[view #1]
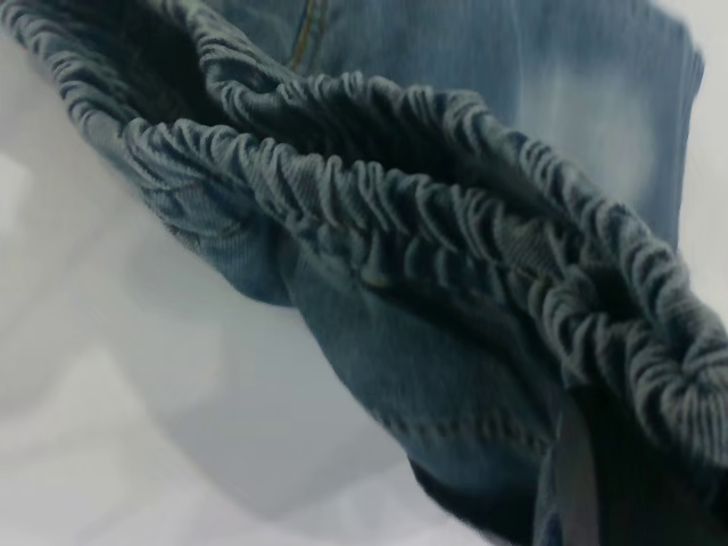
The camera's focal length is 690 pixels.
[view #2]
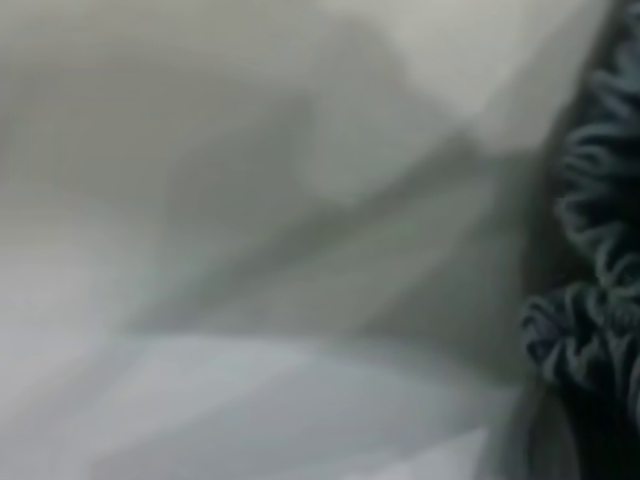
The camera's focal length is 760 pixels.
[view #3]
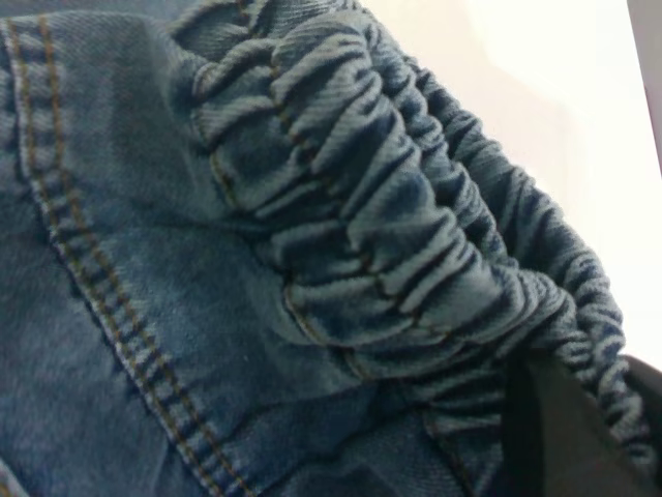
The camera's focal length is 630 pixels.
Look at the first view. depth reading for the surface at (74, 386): 237 mm
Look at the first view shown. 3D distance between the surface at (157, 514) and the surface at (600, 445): 211 mm
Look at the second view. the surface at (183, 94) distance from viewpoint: 82 mm
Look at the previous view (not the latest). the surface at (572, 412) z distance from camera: 108 mm
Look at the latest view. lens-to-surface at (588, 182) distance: 439 mm
